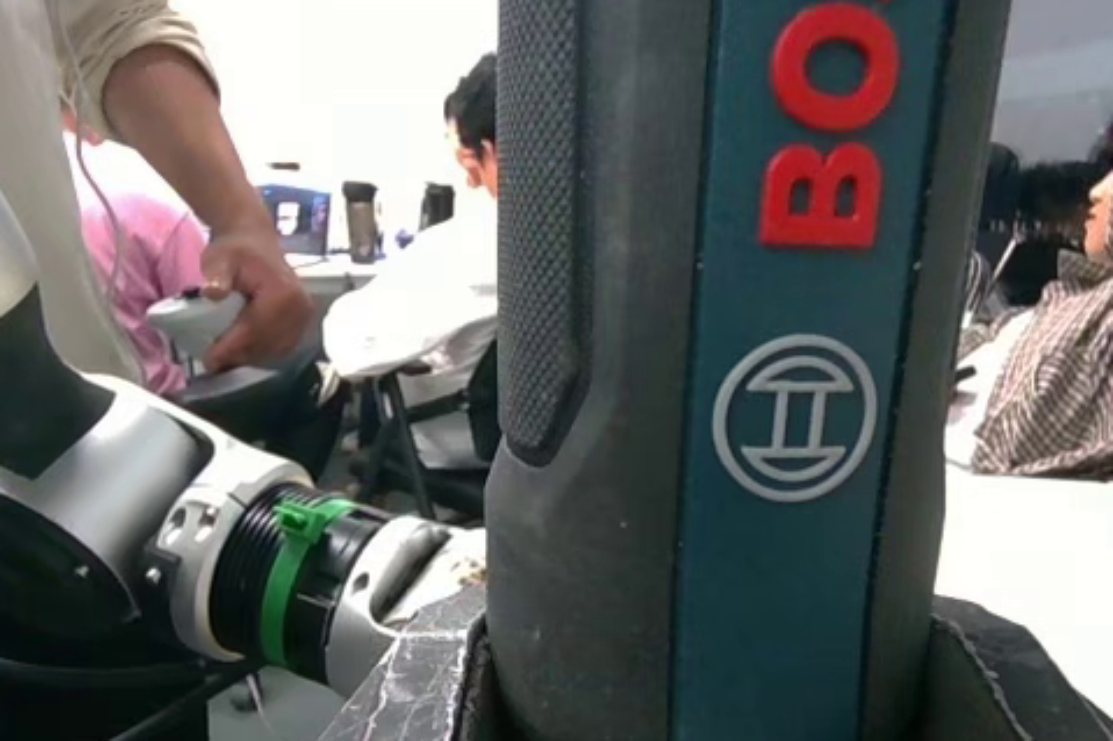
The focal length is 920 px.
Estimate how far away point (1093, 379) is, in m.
0.917
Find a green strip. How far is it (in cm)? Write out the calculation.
Position in the image: (300, 523)
Endpoints: (260, 633), (318, 504)
Size in pixels = √((318 - 260)² + (633 - 504)²) = 141 px
Physical size ≈ 3.9 cm
Distance from the camera = focal length × physical size / size in pixels = 920 × 3.9 / 141 = 25.4 cm
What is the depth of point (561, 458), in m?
0.066
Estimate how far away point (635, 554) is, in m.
0.065
